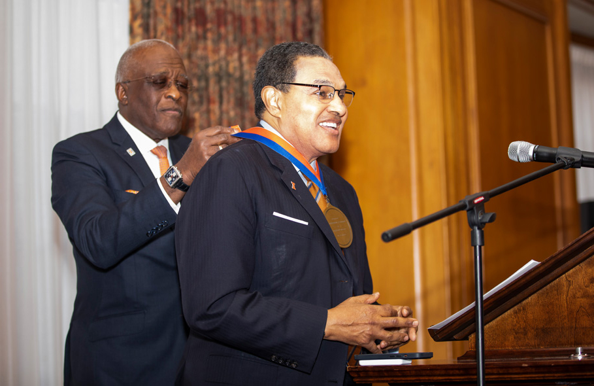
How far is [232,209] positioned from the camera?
165cm

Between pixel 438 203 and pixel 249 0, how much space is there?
1730 mm

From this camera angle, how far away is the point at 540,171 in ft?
4.89

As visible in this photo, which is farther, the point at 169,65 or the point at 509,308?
the point at 169,65

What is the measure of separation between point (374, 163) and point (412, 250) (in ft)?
2.04

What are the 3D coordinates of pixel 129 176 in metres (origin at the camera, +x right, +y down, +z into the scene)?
(-0.69, -0.07, 2.41)

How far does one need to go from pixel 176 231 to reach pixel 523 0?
12.1ft

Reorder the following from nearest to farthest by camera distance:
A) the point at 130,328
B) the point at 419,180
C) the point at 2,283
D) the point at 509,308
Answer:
1. the point at 509,308
2. the point at 130,328
3. the point at 2,283
4. the point at 419,180

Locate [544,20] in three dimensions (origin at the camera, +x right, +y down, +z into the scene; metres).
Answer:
(1.94, -1.35, 4.57)

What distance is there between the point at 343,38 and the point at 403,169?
3.37 feet

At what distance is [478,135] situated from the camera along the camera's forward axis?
379 centimetres

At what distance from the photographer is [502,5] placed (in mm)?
4172

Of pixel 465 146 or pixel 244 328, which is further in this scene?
pixel 465 146

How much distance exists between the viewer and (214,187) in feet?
5.54

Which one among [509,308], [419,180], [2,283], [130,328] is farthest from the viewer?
[419,180]

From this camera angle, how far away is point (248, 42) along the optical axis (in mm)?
3631

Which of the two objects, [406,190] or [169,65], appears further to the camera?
[406,190]

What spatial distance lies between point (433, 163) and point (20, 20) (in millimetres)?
2467

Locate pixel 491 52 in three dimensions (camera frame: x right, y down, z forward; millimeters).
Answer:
(1325, -957, 3988)

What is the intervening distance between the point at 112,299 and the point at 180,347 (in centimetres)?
33

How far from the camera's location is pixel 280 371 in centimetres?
165

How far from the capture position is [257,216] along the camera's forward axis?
172 centimetres

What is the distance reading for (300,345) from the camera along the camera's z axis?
1595 millimetres
